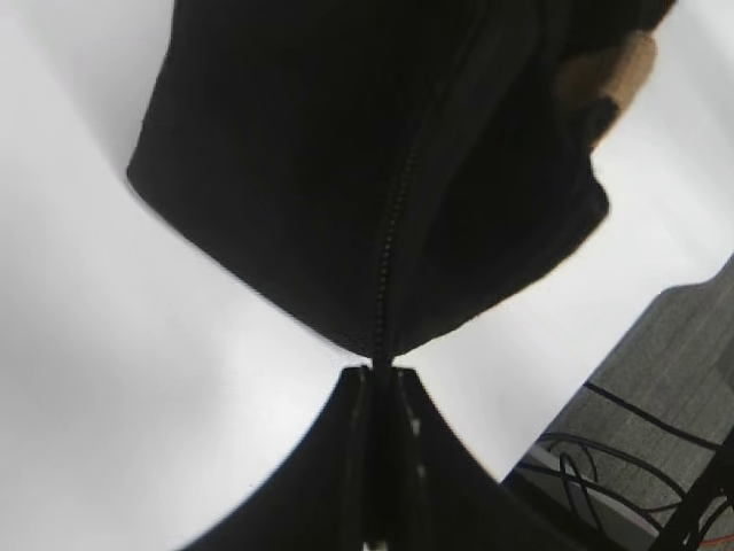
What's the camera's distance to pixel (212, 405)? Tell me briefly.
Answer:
Looking through the camera, pixel (212, 405) is about 10.3 in away.
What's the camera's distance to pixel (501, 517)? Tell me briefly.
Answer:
Looking through the camera, pixel (501, 517) is about 2.7 in away.
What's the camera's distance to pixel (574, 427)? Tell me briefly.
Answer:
Looking through the camera, pixel (574, 427) is about 47.3 in away.
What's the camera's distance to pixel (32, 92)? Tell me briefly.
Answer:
Looking through the camera, pixel (32, 92) is about 10.1 in away.
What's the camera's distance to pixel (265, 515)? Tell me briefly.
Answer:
Looking through the camera, pixel (265, 515) is about 2.6 in away.
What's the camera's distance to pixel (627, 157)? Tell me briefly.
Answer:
Looking through the camera, pixel (627, 157) is about 14.1 in away.
